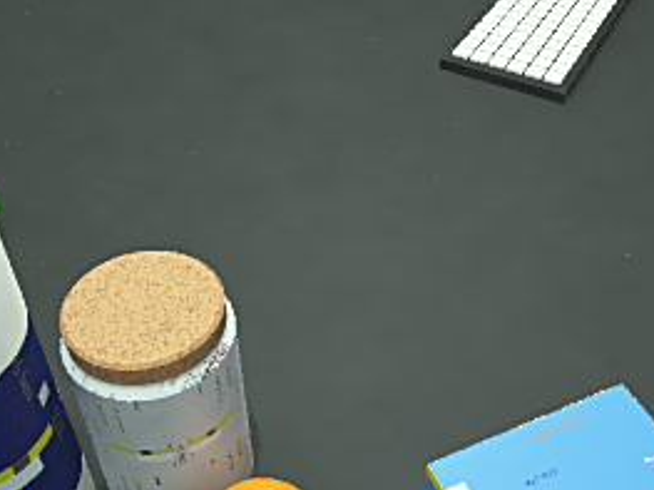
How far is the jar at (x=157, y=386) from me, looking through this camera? It's 38.2 centimetres away.
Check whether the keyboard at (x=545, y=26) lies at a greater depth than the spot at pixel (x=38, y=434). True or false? true
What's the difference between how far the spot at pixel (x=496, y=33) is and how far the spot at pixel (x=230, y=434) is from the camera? by 41.7 centimetres
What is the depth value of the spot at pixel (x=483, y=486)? About 31.2 centimetres.
